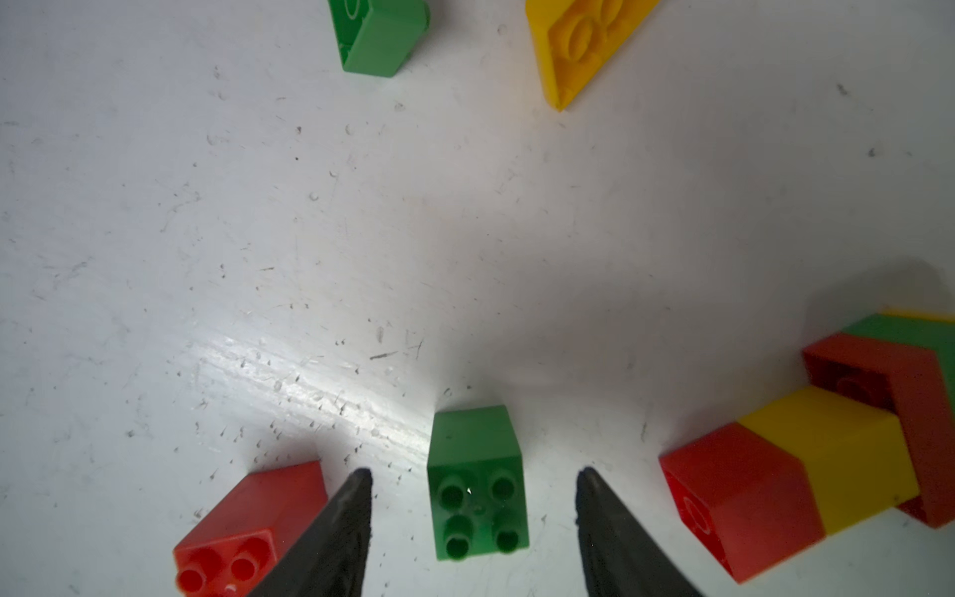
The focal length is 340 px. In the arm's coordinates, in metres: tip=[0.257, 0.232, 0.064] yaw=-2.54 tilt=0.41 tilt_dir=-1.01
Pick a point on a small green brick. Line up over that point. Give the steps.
Small green brick: at (474, 450)
Spot straight below the gripper: (476, 455)
Offset right in the image ≈ -0.001 m
Offset up in the image ≈ -0.001 m
Image right, in the arm's axes = (cos(yaw), sin(yaw)) = (cos(-2.54), sin(-2.54)) = (-0.824, -0.566)
Image up, in the arm's axes = (-sin(yaw), cos(yaw)) = (0.566, -0.824)
Move = offset right × image right + offset up × image up = -0.001 × (-0.824, -0.566) + (-0.001) × (0.566, -0.824) = (0.000, 0.001) m
Target = tip + move = (0.257, 0.232) + (0.000, 0.001) = (0.257, 0.233) m
Distance to move = √(0.000² + 0.001²) = 0.001 m
Lined up already (within 0.02 m)? 0.001 < 0.02, so yes
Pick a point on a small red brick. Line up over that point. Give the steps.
Small red brick: at (257, 516)
Spot straight below the gripper: (476, 455)
Offset right in the image ≈ -0.075 m
Offset up in the image ≈ -0.023 m
Image right, in the arm's axes = (cos(yaw), sin(yaw)) = (cos(-2.54), sin(-2.54)) = (-0.824, -0.566)
Image up, in the arm's axes = (-sin(yaw), cos(yaw)) = (0.566, -0.824)
Move = offset right × image right + offset up × image up = -0.075 × (-0.824, -0.566) + (-0.023) × (0.566, -0.824) = (0.049, 0.061) m
Target = tip + move = (0.257, 0.232) + (0.049, 0.061) = (0.306, 0.293) m
Distance to move = √(0.049² + 0.061²) = 0.078 m
Lined up already (within 0.02 m)? 0.078 ≥ 0.02, so no
